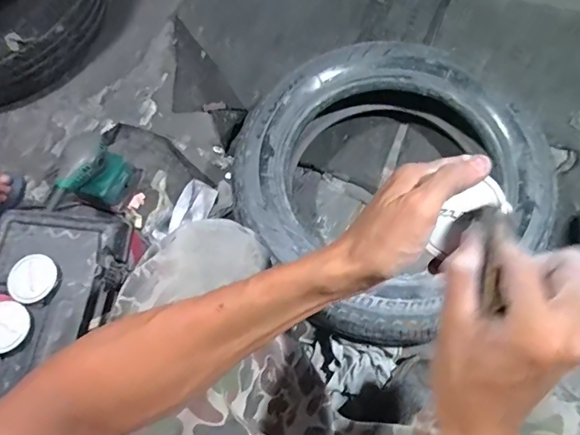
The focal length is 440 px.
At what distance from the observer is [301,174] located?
2.906 feet

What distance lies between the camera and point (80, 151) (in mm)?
826

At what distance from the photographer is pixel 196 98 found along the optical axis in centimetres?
99.0

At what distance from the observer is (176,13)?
3.675ft

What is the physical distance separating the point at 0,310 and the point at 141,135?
47.9cm

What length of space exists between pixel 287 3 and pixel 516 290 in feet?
3.353

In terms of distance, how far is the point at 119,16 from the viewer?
3.661ft

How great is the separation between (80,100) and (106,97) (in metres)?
0.068

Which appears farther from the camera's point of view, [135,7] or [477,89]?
[135,7]

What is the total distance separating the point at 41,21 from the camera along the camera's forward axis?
925 millimetres

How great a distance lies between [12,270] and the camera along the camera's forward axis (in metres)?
0.641

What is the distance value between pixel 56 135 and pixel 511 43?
1.052 m

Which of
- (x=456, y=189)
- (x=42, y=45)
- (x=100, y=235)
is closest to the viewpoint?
(x=456, y=189)

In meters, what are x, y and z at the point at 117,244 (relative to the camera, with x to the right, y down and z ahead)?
(-0.256, 0.041, 0.668)

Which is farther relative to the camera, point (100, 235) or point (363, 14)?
point (363, 14)

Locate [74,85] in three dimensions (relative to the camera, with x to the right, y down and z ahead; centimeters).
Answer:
(-51.0, -31.4, 107.1)

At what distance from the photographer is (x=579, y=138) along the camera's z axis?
0.881 meters

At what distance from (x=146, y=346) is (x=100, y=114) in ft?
2.743

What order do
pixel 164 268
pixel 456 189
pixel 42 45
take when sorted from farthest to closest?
pixel 42 45 > pixel 164 268 > pixel 456 189

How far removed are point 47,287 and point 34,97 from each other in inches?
23.96

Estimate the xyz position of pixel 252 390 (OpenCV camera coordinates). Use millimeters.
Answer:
(-36, 168, 429)

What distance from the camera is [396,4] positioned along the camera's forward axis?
41.02 inches

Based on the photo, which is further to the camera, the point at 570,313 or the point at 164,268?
the point at 164,268
